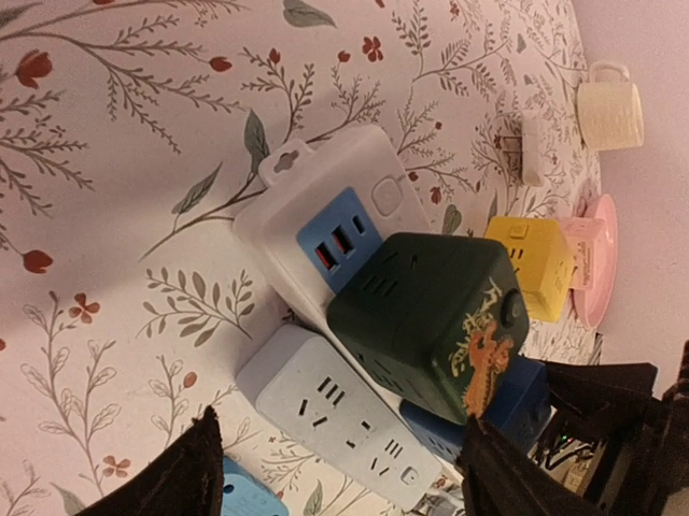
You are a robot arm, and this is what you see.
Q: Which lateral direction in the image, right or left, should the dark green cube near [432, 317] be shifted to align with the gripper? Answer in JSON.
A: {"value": "left"}
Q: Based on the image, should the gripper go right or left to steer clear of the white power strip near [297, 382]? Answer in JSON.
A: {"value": "right"}
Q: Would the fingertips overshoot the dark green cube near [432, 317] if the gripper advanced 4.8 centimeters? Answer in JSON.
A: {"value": true}
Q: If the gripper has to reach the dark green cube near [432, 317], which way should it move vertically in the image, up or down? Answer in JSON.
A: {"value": "up"}
